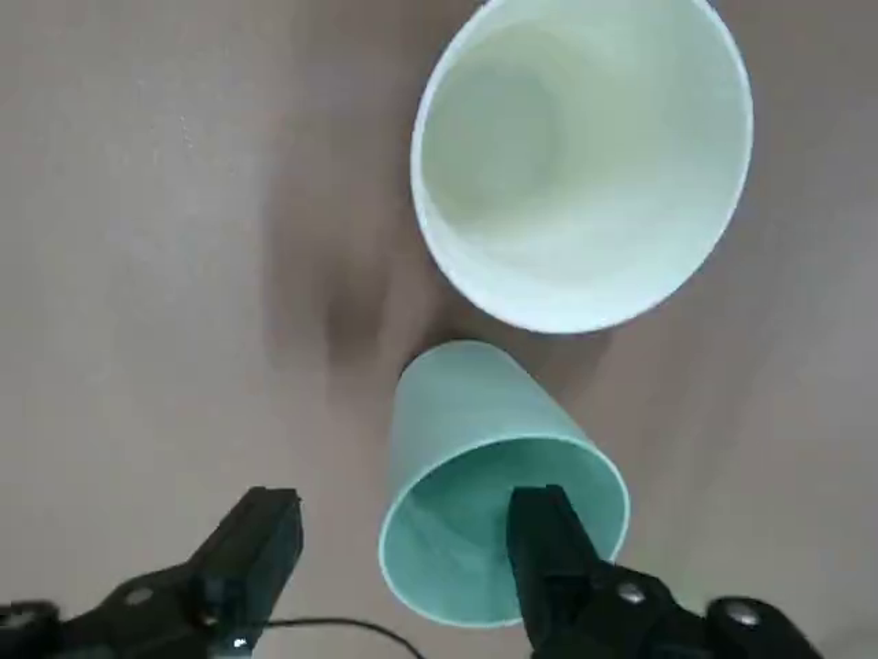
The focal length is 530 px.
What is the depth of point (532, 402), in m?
0.16
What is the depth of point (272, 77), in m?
0.17
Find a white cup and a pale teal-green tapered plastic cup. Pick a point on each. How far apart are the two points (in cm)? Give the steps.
White cup: pixel (583, 137), depth ≈ 17.8 cm
Pale teal-green tapered plastic cup: pixel (476, 431), depth ≈ 14.4 cm
Offset in the image plane ≈ 10.0 cm
Depth offset = 17.8 - 14.4 = 3.4 cm
Straight-line distance = sqrt(offset in the image plane^2 + depth offset^2) = sqrt(10.0^2 + 3.4^2) = 10.6 cm
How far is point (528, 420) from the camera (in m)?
0.15
